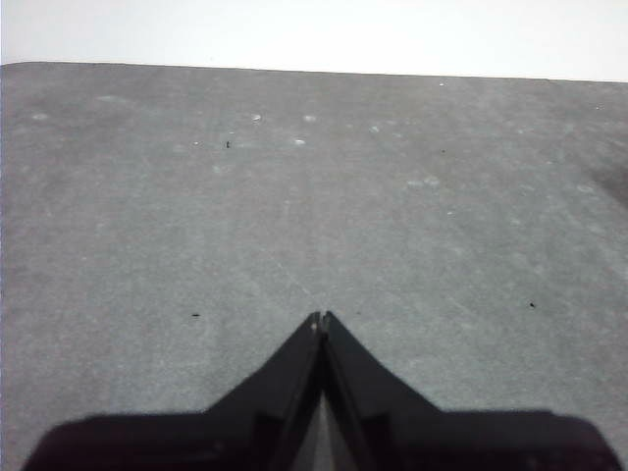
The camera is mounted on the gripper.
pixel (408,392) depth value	3.4 inches
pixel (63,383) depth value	9.0 inches
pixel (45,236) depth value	12.8 inches
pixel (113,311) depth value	10.7 inches
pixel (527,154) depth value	19.8 inches
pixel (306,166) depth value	17.5 inches
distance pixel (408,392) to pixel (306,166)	14.7 inches
